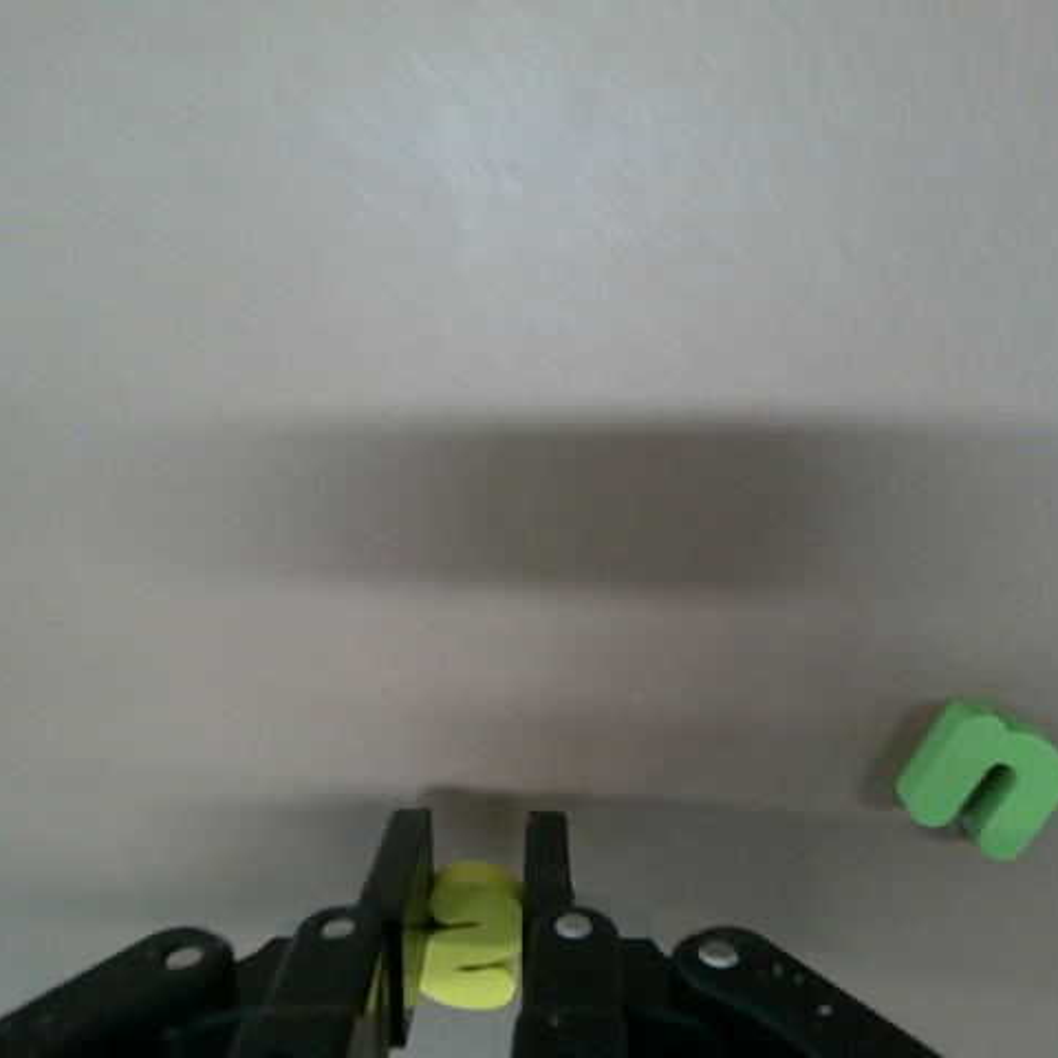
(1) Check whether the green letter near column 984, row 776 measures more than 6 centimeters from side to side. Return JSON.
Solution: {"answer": false}
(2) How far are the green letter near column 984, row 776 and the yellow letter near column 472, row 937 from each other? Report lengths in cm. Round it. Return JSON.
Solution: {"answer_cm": 10}
